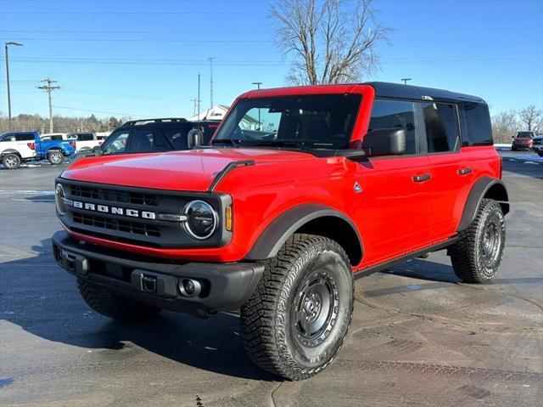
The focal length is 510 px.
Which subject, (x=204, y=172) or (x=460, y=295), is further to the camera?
(x=460, y=295)

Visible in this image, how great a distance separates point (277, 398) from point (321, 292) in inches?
30.4

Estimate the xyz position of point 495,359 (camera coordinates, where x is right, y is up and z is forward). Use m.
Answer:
(1.64, -1.14, 3.72)

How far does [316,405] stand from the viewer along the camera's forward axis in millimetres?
3066

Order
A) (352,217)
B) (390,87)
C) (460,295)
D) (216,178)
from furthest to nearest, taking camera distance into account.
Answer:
(460,295) → (390,87) → (352,217) → (216,178)

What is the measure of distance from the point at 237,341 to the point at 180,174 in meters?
1.68

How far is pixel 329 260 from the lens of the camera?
3426 millimetres

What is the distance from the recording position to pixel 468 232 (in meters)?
5.42

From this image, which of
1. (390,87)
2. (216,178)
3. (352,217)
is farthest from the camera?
(390,87)

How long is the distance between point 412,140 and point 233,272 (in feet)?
8.16

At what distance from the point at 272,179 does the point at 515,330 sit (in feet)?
8.75

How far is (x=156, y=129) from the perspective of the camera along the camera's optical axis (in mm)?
10180

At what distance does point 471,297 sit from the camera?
5.24 meters

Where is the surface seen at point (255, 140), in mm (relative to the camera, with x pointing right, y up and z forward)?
(-138, 551, 4453)

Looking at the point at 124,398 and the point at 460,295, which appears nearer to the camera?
the point at 124,398

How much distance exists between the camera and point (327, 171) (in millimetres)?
3531

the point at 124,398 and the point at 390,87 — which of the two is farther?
the point at 390,87

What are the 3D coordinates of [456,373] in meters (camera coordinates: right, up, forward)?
(1.28, -1.17, 3.51)

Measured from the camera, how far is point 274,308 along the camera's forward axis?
3.06 m

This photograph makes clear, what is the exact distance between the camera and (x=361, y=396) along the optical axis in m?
3.19

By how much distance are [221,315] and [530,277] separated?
375cm

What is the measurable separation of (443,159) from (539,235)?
4812 millimetres

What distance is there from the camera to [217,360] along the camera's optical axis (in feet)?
12.3
